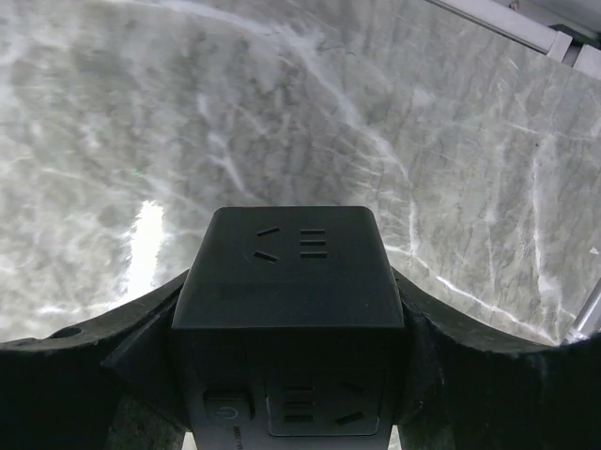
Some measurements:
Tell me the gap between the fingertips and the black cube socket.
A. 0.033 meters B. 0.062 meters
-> B
